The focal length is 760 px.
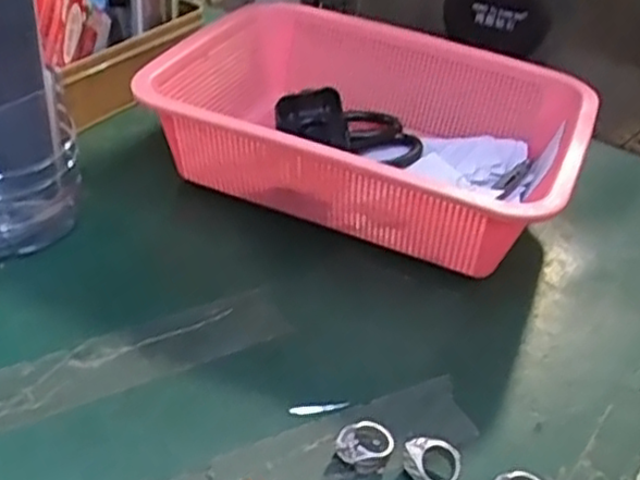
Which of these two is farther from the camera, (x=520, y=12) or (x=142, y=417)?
(x=520, y=12)

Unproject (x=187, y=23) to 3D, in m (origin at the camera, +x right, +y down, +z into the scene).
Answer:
(-0.117, -0.191, 0.669)

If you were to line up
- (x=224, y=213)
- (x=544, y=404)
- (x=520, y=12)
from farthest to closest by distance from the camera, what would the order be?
(x=520, y=12) → (x=224, y=213) → (x=544, y=404)

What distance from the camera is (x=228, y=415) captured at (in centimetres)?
40.0

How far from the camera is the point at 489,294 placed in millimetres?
498

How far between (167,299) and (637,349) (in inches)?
11.50

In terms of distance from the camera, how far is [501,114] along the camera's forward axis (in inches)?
23.67

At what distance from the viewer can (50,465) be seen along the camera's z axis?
364 mm

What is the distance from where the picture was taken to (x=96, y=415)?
390mm

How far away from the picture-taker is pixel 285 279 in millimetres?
485

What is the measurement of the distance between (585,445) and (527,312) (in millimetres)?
106

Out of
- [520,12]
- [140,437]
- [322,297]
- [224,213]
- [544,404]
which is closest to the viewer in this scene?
[140,437]

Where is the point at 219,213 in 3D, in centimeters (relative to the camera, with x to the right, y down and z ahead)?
(-7.1, -1.9, 53.8)

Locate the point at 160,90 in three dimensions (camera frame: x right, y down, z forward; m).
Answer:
(-0.111, -0.104, 0.527)

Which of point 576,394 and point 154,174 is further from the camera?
point 154,174

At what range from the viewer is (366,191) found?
0.48 meters

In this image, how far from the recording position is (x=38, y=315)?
1.469 ft

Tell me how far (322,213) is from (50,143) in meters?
0.18

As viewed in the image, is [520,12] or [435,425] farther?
[520,12]

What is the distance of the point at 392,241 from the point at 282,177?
85mm

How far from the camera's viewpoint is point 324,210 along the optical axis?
513 mm

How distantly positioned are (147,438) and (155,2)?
41.3 centimetres

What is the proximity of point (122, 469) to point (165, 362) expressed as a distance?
0.233 feet
